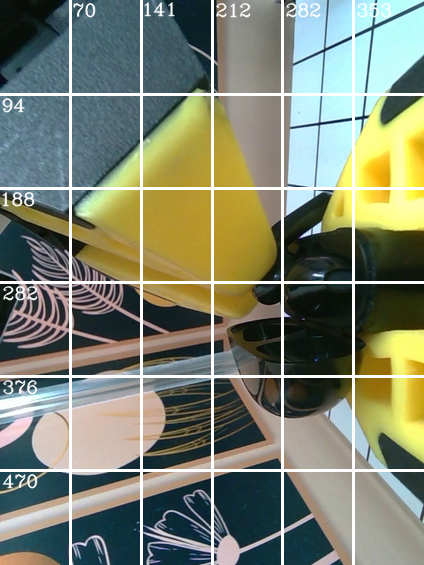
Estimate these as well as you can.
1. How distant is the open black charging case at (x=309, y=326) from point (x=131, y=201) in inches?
1.7 in
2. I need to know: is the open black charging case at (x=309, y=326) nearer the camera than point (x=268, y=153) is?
yes
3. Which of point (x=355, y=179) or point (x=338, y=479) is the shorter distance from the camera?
point (x=355, y=179)
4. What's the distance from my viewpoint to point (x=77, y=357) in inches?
28.8 in
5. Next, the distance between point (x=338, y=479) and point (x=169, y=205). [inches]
24.6 in
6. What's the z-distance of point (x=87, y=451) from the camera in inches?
24.5 in
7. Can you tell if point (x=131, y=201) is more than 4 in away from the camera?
no
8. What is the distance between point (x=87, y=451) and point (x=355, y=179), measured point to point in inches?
27.2 in
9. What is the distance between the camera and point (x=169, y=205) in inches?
2.6 in
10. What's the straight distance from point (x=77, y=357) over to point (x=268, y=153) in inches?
22.8 in
